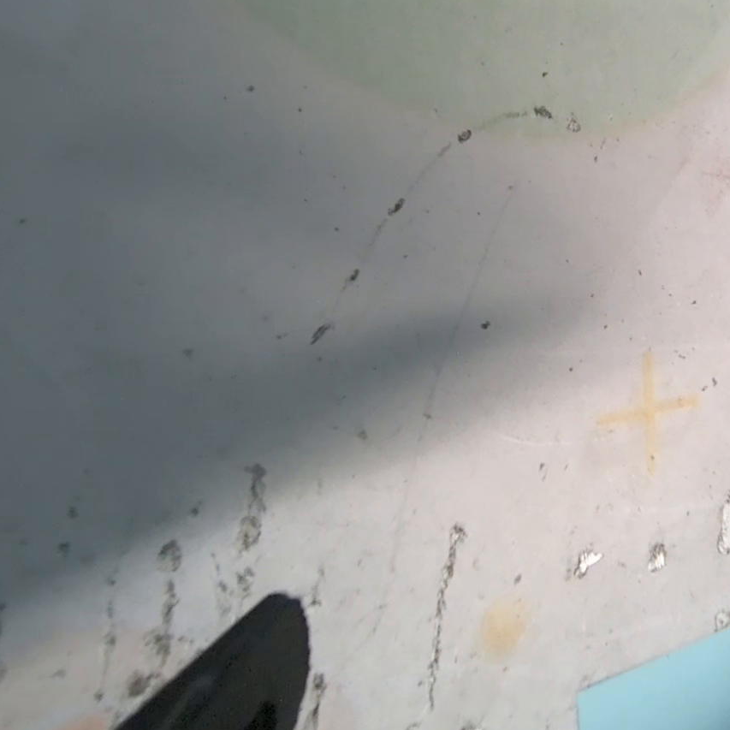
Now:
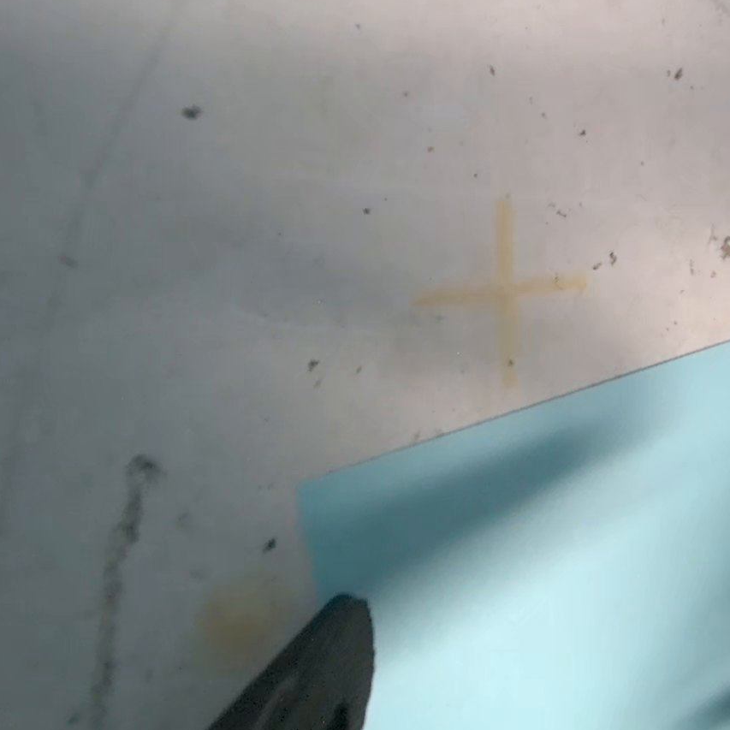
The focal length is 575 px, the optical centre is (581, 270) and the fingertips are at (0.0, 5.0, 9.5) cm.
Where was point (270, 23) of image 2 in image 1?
[523, 268]
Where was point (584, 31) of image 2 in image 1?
[693, 237]
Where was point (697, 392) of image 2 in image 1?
out of view
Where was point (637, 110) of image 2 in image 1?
[728, 282]
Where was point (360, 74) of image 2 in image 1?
[568, 288]
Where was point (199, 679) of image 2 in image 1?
[481, 663]
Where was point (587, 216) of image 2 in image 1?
[698, 356]
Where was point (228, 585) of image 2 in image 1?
[496, 604]
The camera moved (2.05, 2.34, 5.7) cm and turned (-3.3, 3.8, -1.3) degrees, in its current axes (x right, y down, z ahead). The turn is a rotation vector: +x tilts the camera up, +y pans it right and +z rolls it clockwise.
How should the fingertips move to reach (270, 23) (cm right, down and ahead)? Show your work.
In image 1: (523, 268)
Lens distortion: small
Without the rotation = (523, 268) rotated by (3.3, -3.8, 1.3) degrees = (484, 233)
Parallax in x = 484 - 270 = 214 px
Pixels from centre = 484 - 581 = -97 px
Depth = (focal length · move right - pixels from centre · move ahead) / parallax = (575 · 2.05 - (-97) · 5.7) / 214 = (1178.75 - (-552.9)) / 214 = 1731.65 / 214 = 8.1 cm
Right of the camera ≈ -4.4 cm
Down from the camera ≈ -3.3 cm
Offset = (right, down, depth) - fingertips = (-4.4, -3.3, 8.1) - (0.0, 5.0, 9.5) = (-4.4, -8.3, -1.4) cm
If I closed now, would that point be between the fingertips? no
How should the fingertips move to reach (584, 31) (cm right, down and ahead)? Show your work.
In image 1: (693, 237)
Lens distortion: small
Without the rotation = (693, 237) rotated by (3.3, -3.8, 1.3) degrees = (655, 206)
Parallax in y = 206 - 31 = 175 px
Pixels from centre = 206 - 270 = -64 px
Depth = (focal length · move down - pixels from centre · move ahead) / parallax = (575 · 2.34 - (-64) · 5.7) / 175 = (1345.5 - (-364.8)) / 175 = 1710.3 / 175 = 9.8 cm
Right of the camera ≈ 0.0 cm
Down from the camera ≈ -3.8 cm
Offset = (right, down, depth) - fingertips = (0.0, -3.8, 9.8) - (0.0, 5.0, 9.5) = (0.0, -8.8, 0.3) cm
If I closed now, would that point be between the fingertips? no
